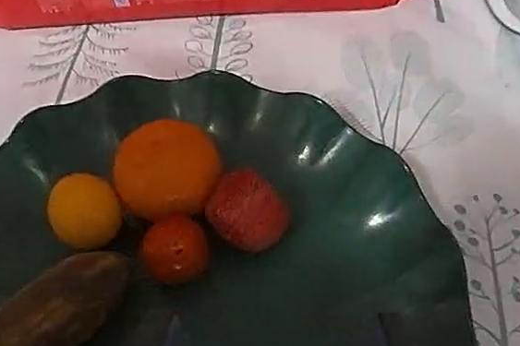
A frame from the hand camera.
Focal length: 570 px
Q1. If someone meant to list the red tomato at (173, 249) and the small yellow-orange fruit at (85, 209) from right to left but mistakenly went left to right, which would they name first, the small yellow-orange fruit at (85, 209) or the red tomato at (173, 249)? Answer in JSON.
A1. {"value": "the small yellow-orange fruit"}

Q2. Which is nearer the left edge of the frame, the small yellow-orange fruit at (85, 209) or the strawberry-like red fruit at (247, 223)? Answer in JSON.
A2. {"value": "the small yellow-orange fruit"}

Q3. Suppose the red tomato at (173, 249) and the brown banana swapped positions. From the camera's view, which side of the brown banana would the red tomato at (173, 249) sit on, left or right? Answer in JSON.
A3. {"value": "left"}

